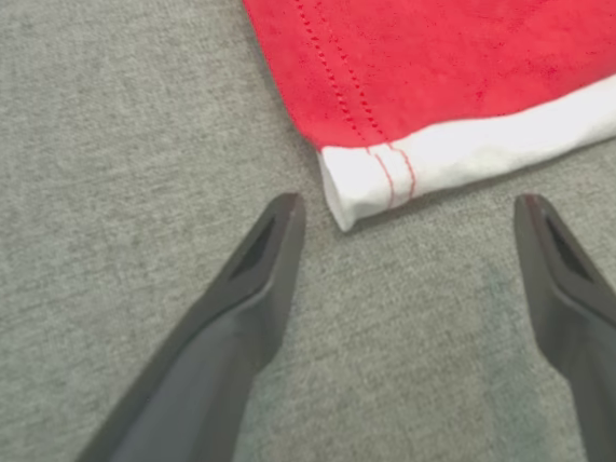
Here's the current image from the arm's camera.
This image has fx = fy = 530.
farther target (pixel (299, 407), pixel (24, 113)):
pixel (24, 113)
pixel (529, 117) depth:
4.7 in
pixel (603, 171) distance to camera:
5.0 in
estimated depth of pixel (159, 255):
4.5 in
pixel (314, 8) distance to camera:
4.9 in
